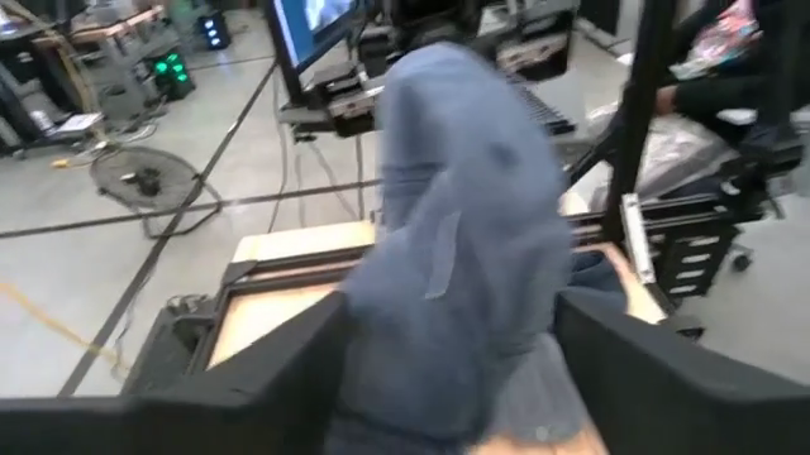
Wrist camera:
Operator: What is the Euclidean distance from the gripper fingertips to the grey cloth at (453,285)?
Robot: Distance is 0.008 m.
